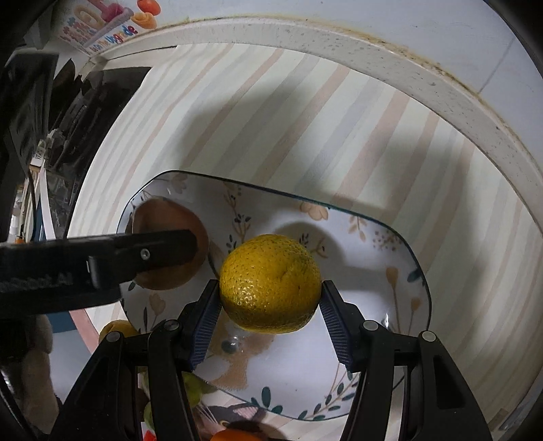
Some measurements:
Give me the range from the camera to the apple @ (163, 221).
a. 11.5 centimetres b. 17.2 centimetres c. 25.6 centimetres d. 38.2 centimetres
a
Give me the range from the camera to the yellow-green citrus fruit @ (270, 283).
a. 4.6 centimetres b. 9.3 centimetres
b
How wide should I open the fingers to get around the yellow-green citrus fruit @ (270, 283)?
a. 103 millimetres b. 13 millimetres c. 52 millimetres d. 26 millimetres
c
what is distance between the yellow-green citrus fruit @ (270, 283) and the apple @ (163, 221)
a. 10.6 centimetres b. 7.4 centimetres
b
